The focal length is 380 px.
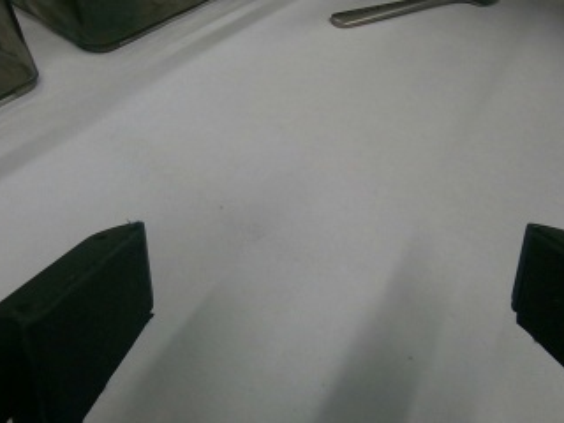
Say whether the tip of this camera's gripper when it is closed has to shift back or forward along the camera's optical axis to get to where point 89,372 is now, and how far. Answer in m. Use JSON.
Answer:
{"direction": "back", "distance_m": 0.046}

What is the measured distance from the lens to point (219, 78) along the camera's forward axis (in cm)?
18.5

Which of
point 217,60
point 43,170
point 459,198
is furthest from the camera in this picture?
point 217,60

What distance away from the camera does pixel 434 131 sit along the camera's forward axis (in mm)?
187

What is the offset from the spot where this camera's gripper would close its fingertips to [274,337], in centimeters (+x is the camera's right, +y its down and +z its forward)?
(-1.7, 3.1, 0.4)

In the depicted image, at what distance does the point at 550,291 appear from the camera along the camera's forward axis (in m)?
0.074

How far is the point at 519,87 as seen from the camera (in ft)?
0.733

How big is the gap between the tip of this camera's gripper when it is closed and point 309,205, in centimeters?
3.7

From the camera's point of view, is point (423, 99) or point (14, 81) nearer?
point (14, 81)

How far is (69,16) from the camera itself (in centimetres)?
17.2

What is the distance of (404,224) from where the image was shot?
0.150 m

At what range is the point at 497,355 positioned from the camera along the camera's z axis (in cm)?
12.3

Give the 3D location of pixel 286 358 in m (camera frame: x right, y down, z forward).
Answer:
(0.001, 0.044, 0.114)

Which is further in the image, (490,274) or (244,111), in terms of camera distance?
(244,111)

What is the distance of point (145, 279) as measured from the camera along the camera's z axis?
0.268 ft

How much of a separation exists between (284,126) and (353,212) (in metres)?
0.053

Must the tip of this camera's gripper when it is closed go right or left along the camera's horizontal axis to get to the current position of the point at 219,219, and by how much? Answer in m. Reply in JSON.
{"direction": "left", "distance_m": 0.037}

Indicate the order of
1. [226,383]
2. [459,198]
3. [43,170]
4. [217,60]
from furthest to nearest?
[217,60] → [459,198] → [43,170] → [226,383]

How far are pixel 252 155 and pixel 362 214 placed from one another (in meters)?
0.051

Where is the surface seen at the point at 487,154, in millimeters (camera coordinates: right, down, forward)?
(101, -28, 183)

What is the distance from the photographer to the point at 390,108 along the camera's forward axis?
0.192 meters

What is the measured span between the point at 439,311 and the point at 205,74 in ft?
0.480

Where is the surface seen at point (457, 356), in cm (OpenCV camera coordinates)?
(5.7, 4.7, 12.1)

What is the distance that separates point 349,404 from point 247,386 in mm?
30

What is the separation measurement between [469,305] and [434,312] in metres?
0.015

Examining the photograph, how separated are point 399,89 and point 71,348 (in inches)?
7.54
